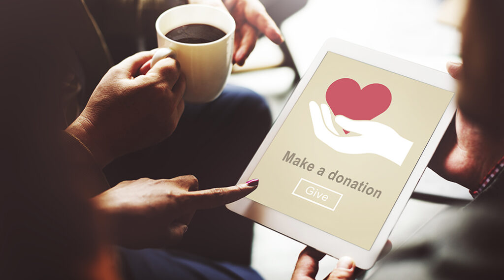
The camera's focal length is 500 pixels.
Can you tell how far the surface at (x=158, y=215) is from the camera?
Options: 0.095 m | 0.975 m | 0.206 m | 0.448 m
0.448 m
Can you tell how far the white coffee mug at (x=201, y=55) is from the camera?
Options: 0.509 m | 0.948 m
0.509 m
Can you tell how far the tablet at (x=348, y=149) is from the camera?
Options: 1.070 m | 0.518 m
0.518 m
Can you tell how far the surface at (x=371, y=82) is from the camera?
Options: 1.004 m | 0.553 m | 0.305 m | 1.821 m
0.553 m
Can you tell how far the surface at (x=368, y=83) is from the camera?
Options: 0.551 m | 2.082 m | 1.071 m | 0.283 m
0.551 m
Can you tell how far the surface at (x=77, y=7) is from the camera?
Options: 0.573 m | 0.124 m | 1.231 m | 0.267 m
0.573 m
